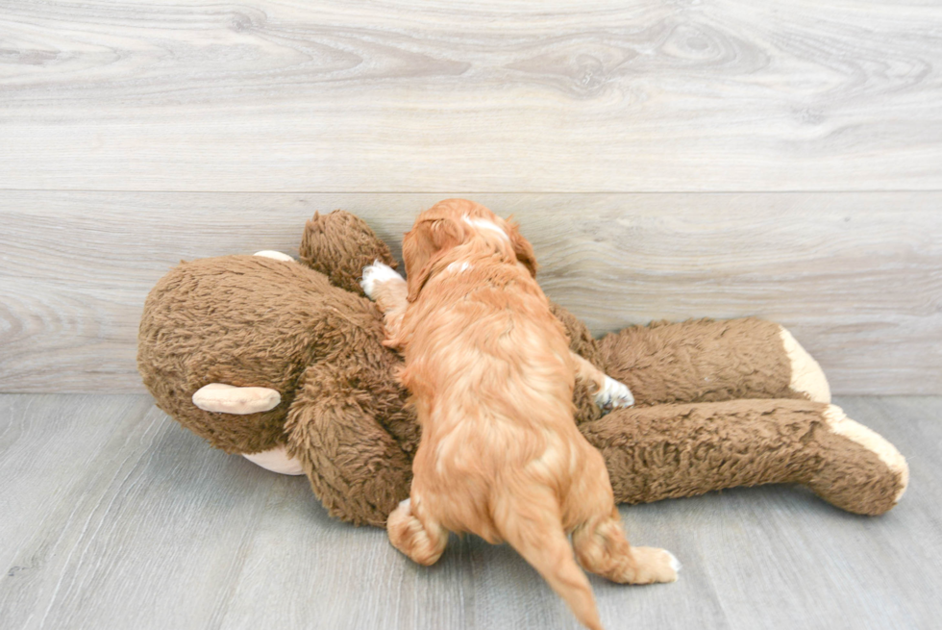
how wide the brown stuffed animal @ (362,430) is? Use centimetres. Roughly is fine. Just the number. 24
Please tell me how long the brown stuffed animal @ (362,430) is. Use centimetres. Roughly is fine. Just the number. 66
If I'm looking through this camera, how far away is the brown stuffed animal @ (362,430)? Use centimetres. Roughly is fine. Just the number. 68
